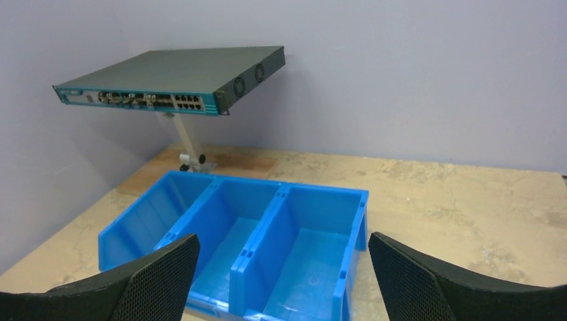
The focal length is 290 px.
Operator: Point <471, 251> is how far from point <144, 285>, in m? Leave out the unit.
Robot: 0.550
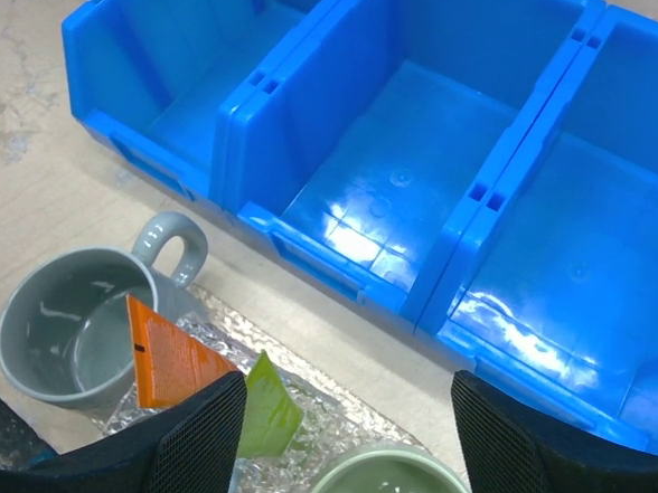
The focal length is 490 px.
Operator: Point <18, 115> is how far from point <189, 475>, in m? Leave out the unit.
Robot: 0.478
